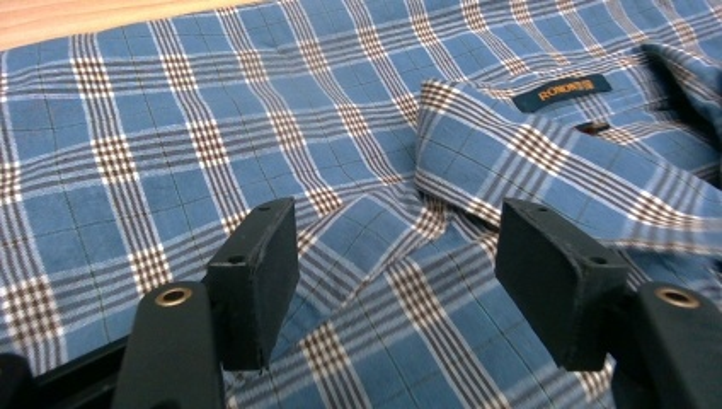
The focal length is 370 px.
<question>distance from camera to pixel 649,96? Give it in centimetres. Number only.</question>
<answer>18.9</answer>
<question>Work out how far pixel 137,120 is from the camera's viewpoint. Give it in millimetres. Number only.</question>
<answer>145</answer>
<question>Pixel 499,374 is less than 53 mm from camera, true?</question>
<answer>Nope.</answer>
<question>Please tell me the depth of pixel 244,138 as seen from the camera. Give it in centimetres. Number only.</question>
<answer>15.3</answer>
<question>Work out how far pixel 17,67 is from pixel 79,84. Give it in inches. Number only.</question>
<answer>0.9</answer>
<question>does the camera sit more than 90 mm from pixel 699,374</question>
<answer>Nope.</answer>
